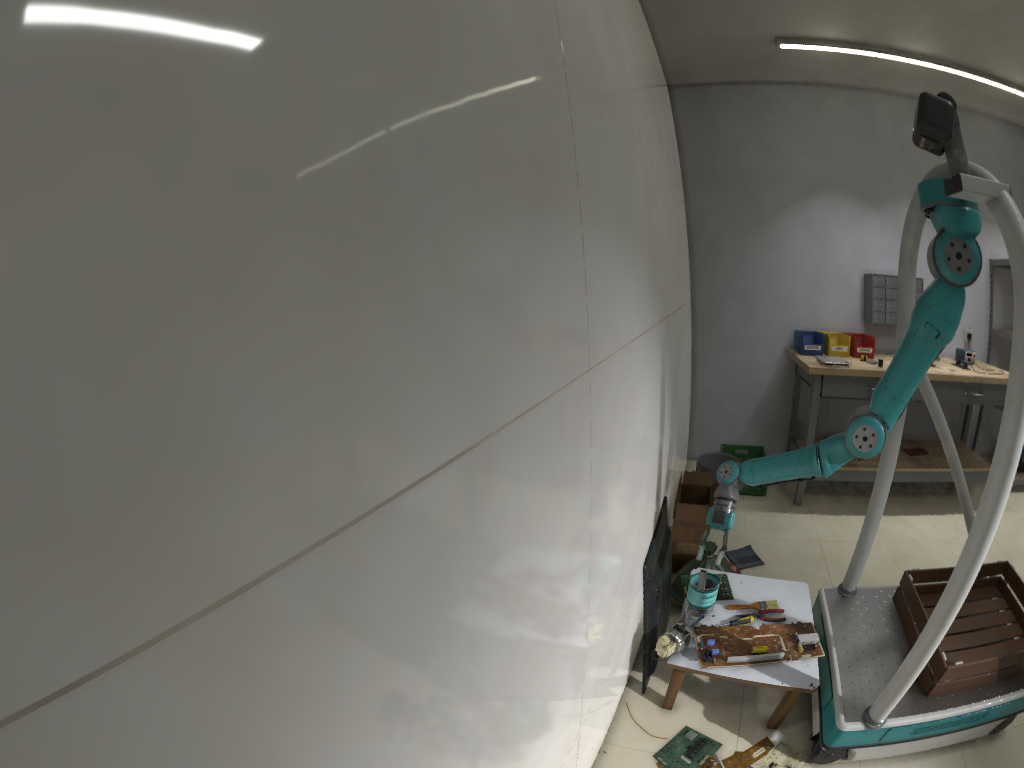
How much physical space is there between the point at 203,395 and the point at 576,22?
52.5cm

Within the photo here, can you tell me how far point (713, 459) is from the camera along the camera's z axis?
207.2 cm

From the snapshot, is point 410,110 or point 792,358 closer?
point 410,110

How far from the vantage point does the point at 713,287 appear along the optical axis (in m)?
2.302

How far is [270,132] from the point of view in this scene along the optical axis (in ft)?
0.286

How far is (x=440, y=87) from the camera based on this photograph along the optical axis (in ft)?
0.500

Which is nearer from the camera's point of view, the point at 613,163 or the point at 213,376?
the point at 213,376

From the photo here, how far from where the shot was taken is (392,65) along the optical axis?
0.407ft

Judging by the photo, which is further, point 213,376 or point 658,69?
point 658,69

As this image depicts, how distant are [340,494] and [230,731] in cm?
9.3

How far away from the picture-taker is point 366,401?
13.3 centimetres

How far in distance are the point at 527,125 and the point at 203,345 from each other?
0.791 feet

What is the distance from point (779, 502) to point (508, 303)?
2.366 meters

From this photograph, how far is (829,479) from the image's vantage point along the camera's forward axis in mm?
1703

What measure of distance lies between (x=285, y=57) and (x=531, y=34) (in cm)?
24.6

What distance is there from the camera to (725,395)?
7.911 feet

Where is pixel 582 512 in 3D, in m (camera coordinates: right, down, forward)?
(0.067, 0.122, 0.367)

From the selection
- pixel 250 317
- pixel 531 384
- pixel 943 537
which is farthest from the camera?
pixel 943 537

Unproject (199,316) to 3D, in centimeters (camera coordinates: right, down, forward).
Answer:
(-7.7, -1.7, 7.8)

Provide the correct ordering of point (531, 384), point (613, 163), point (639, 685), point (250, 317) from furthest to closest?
point (639, 685) > point (613, 163) > point (531, 384) > point (250, 317)

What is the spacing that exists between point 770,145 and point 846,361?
4.676ft

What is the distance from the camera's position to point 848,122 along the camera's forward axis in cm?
155.9

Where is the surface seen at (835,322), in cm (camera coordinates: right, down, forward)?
(203.4, -38.7, 195.8)
